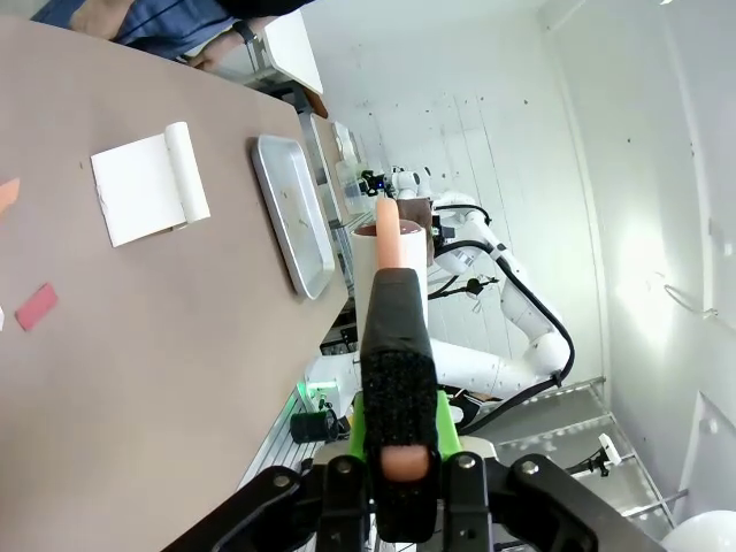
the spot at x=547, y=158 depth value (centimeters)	341.5
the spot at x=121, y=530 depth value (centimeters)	28.4
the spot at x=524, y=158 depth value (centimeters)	344.8
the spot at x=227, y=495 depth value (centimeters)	46.1
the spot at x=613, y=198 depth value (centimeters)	297.1
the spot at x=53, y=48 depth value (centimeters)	29.8
